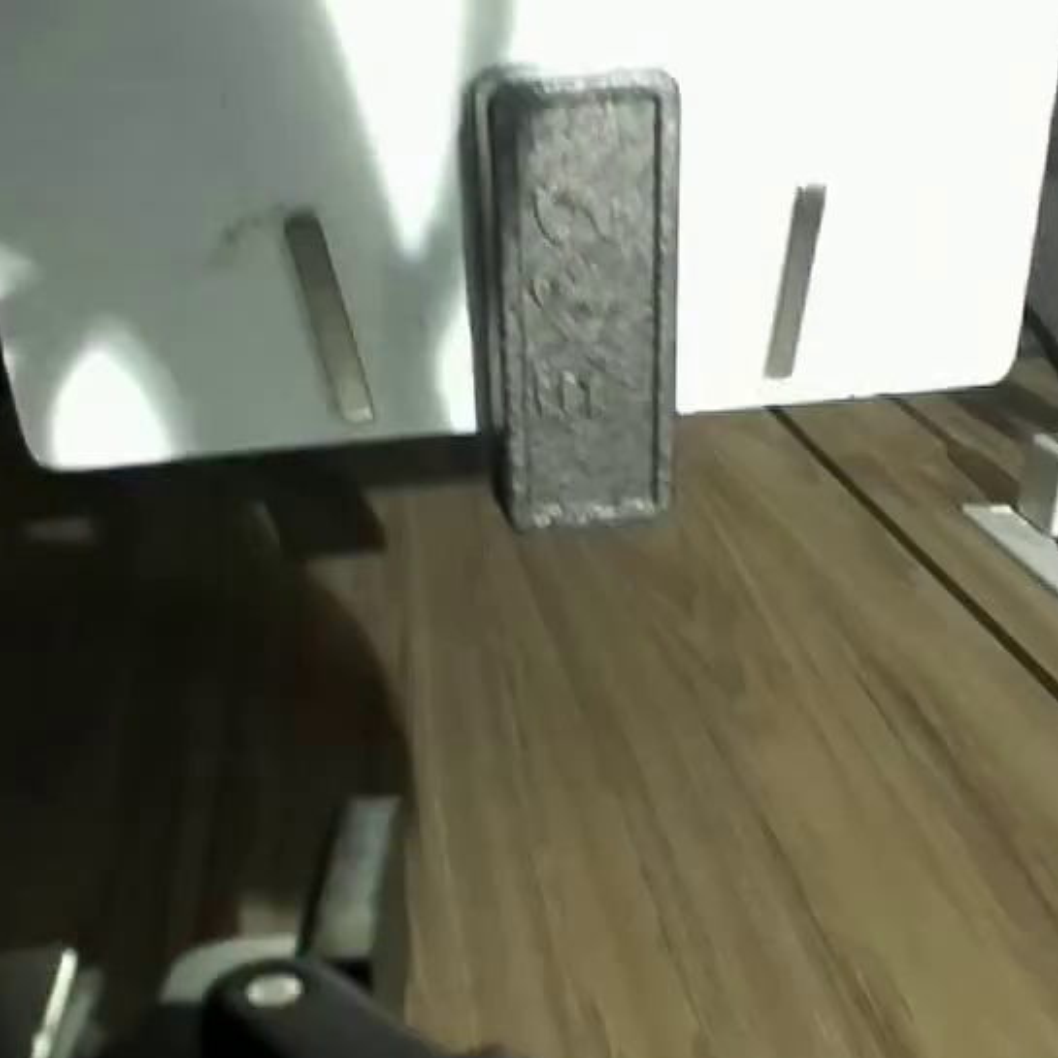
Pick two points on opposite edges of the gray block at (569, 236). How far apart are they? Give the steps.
Actual size ≈ 12.1 cm
Edge pixels: (569, 76), (569, 527)
Apparent size = 527 − 76 = 451 px
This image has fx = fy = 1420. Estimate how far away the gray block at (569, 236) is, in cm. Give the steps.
Depth = focal length × actual size ÷ apparent size = 1420 × 12.1 ÷ 451 = 38.1 cm
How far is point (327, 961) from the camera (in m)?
0.121
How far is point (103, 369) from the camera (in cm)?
40.7
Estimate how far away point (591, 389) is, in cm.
40.2
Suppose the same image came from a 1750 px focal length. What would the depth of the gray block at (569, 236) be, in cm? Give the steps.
Depth = focal length × actual size ÷ apparent size = 1750 × 12.1 ÷ 451 = 47.0 cm
